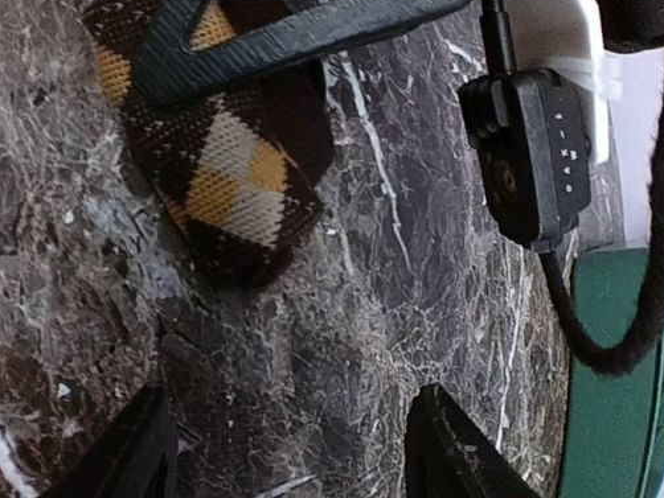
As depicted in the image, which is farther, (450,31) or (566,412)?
(566,412)

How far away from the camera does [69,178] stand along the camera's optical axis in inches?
4.20

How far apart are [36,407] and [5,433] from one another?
0.012m

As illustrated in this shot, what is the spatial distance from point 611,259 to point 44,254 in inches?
14.42

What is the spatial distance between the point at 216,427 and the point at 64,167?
0.301 feet

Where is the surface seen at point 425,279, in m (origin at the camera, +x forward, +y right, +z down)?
(0.206, 0.043, 0.014)

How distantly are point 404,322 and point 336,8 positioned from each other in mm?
137

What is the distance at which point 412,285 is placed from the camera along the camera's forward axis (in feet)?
0.652

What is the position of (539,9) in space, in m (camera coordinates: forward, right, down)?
(0.107, 0.060, -0.066)

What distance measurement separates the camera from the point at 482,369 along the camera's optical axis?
240 millimetres

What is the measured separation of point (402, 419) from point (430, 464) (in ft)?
0.447

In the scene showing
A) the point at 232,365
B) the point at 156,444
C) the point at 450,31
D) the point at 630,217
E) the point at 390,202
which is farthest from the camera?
the point at 630,217

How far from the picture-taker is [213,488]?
0.434 ft

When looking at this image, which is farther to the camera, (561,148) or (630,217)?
(630,217)

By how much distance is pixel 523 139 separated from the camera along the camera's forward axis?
4.47 inches

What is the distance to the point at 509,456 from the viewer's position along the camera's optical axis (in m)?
0.272

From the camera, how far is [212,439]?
0.437 feet

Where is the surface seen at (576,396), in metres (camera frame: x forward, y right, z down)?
(0.334, 0.208, 0.124)

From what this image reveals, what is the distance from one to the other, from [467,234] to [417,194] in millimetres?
46

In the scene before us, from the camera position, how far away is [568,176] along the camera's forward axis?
0.377 ft

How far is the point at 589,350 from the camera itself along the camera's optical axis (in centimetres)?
10.2

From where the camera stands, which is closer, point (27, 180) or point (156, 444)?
point (156, 444)

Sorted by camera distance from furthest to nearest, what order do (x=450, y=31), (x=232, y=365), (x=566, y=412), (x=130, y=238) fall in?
(x=566, y=412), (x=450, y=31), (x=232, y=365), (x=130, y=238)
